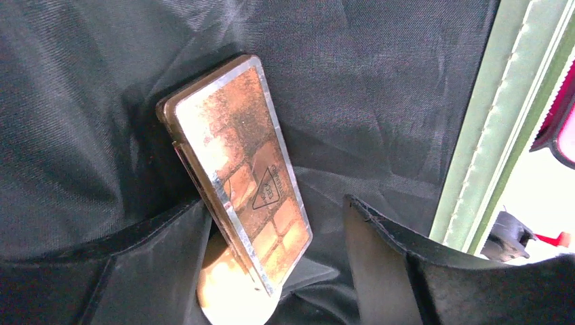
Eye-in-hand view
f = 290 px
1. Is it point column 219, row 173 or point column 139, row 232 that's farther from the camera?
point column 219, row 173
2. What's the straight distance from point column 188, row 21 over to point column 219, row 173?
roughly 5.8 cm
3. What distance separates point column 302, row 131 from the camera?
roughly 14.8 cm
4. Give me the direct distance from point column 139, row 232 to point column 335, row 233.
roughly 13.8 cm
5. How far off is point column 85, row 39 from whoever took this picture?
roughly 8.4 cm
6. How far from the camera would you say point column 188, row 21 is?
roughly 10.5 cm
